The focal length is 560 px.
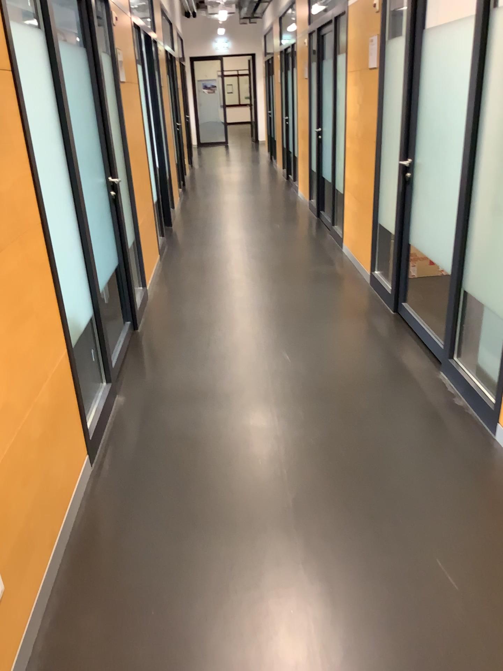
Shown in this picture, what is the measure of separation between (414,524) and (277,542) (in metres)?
0.50

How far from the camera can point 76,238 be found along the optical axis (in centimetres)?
244

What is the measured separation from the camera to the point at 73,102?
3.02 m

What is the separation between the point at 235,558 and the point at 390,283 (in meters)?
2.67

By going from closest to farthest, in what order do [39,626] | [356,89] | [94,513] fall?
[39,626], [94,513], [356,89]

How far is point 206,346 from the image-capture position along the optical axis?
3.55 m

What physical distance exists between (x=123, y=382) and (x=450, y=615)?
2.06 meters

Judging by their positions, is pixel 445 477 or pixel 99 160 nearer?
pixel 445 477

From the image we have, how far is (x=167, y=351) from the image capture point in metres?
3.51

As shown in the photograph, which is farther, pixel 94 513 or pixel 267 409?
pixel 267 409

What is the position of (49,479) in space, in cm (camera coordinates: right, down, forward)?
(-68, 52, 190)

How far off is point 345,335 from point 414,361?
528 millimetres

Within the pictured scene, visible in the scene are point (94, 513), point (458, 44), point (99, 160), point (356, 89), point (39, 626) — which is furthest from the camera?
point (356, 89)

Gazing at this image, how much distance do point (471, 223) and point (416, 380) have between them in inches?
35.0

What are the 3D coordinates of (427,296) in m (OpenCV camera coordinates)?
(1.23, -0.22, 3.86)

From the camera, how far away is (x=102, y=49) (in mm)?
3273

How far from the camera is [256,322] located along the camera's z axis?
3.88 metres

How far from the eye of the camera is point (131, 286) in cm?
402

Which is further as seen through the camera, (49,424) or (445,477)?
(445,477)

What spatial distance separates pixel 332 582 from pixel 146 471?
950mm

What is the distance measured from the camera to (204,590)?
5.90 feet

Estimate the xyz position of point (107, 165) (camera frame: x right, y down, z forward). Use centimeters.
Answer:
(-90, -103, 350)

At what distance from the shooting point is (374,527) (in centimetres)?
202
